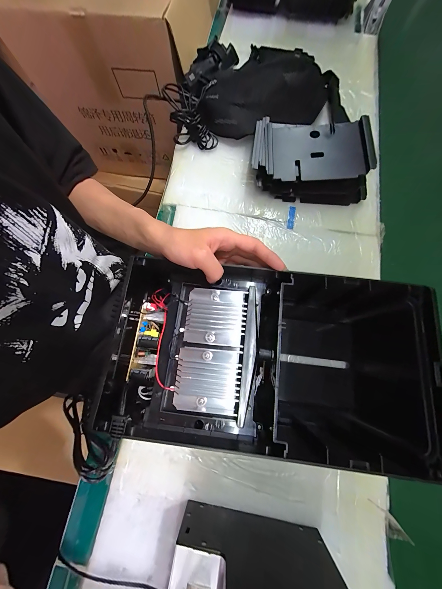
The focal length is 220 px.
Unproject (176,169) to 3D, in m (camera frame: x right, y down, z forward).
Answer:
(-0.095, -0.269, 0.465)

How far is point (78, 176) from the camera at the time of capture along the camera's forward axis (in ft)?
1.039

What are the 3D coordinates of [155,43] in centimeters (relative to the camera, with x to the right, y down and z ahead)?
(-14.1, -54.4, 46.8)

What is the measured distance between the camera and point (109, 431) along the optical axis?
8.43 inches

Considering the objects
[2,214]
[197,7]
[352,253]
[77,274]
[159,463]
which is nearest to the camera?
[2,214]

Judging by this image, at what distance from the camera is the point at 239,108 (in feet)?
1.422

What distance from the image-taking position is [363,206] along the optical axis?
423 mm

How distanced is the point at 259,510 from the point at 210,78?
0.759 m

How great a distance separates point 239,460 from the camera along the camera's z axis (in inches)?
12.55

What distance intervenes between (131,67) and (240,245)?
0.602 metres

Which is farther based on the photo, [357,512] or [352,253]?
[352,253]

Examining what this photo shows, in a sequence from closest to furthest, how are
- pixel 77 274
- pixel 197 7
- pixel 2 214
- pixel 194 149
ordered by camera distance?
1. pixel 2 214
2. pixel 77 274
3. pixel 194 149
4. pixel 197 7

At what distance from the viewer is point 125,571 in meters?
0.284

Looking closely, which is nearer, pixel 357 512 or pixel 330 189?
pixel 357 512

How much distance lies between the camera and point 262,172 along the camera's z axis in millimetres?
397

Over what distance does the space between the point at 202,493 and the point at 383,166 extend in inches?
53.94

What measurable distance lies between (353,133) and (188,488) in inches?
25.63

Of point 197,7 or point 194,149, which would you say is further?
point 197,7

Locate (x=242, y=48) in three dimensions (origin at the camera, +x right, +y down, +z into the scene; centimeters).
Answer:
(5.4, -61.8, 54.4)

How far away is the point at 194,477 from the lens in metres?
0.313

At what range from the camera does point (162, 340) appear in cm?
26.8

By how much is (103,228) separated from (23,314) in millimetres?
153

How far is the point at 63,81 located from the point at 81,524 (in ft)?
3.132
